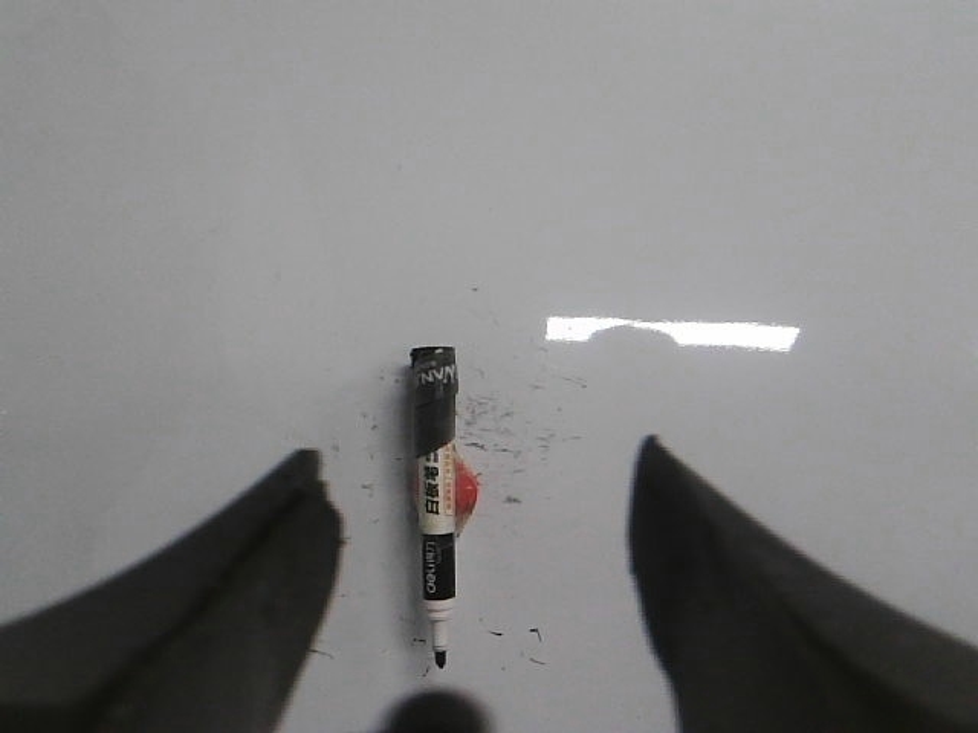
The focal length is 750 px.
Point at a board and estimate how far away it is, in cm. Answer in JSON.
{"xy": [184, 184], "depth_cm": 35.3}
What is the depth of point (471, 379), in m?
0.35
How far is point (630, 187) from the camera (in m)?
0.35
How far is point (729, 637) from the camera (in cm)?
8.8
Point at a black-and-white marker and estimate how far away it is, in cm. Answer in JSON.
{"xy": [434, 489], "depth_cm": 32.4}
